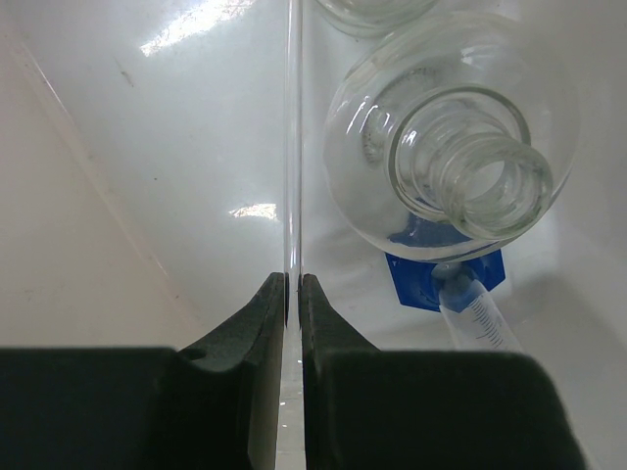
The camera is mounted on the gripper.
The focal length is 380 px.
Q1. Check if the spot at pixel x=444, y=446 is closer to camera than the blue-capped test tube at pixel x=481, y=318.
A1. Yes.

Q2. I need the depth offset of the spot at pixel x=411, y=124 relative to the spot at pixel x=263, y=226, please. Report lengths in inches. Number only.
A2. -3.3

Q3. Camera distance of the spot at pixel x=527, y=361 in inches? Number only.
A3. 1.3

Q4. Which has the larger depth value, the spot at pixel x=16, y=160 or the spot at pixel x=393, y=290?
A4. spot at pixel x=393, y=290

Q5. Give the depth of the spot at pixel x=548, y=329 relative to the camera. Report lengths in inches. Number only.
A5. 7.3

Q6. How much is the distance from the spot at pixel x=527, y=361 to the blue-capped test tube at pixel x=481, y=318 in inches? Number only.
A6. 5.2

